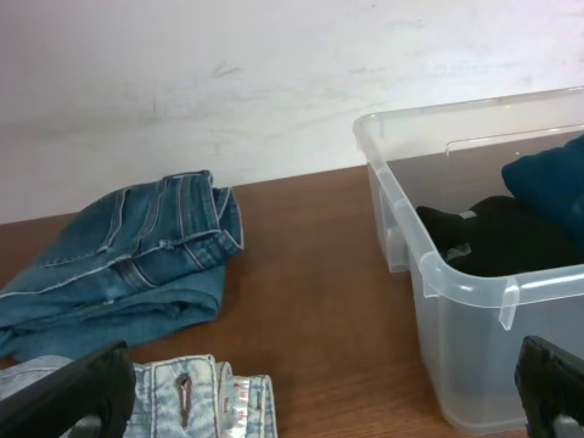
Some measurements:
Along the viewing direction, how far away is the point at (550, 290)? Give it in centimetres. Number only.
15.6
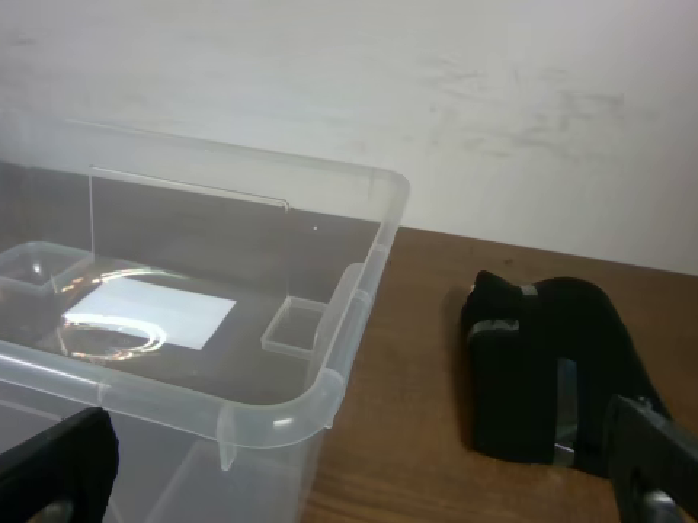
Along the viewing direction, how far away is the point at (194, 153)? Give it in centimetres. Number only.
39.4
